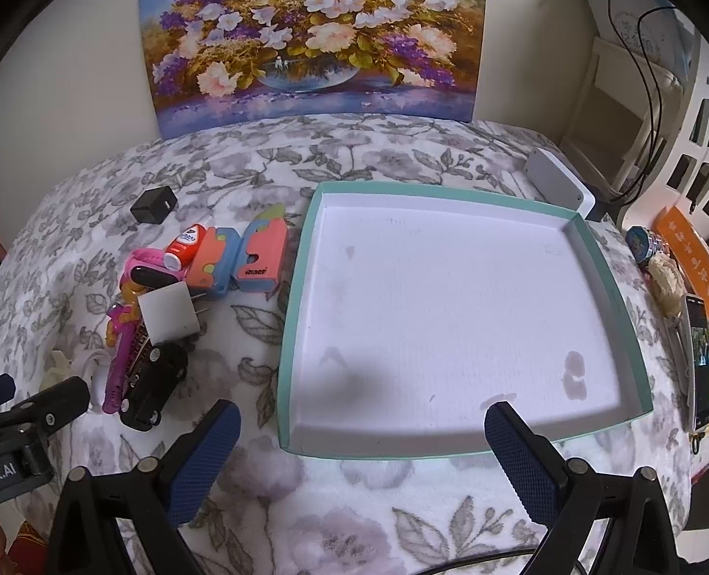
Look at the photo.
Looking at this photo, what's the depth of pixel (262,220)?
The depth is 260 mm.
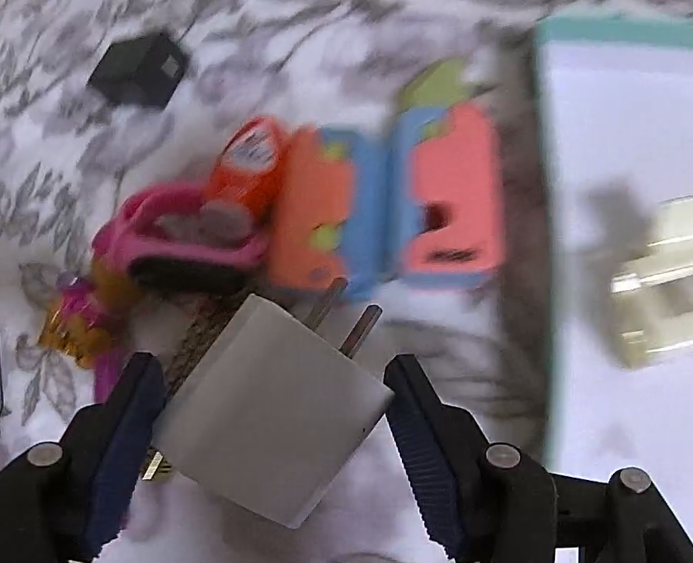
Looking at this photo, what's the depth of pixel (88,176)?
The depth is 243 mm.
